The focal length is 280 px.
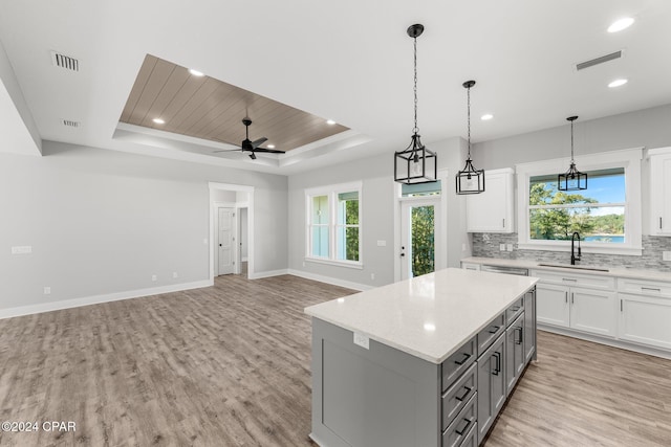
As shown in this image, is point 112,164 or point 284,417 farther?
point 112,164

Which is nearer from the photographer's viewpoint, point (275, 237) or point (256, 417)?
point (256, 417)

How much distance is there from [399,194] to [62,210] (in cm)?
608

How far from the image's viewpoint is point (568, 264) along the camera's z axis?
13.7 ft

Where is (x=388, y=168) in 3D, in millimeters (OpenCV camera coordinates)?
(1069, -1122, 5727)

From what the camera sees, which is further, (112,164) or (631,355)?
(112,164)

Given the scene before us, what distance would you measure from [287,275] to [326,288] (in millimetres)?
1892

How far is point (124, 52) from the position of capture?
2.42 m

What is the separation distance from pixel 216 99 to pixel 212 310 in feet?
11.0

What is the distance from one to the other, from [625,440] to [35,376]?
16.3 ft

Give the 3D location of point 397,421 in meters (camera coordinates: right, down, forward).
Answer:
(0.32, 1.02, 1.46)

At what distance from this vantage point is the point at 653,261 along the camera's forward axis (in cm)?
358

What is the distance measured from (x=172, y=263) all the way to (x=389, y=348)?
5.97 m

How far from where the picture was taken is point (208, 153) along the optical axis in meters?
5.92

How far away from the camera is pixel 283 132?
5.39 meters

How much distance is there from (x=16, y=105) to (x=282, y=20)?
9.77 feet

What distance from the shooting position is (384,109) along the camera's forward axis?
3.66m

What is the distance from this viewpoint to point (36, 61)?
2.51m

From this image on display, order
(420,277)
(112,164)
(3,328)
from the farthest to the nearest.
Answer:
(112,164) → (3,328) → (420,277)

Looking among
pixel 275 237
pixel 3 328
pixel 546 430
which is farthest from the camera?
pixel 275 237

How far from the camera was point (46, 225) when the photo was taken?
4.82 m

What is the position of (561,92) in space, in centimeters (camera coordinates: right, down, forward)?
(253, -147, 318)

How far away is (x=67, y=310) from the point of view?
15.9ft
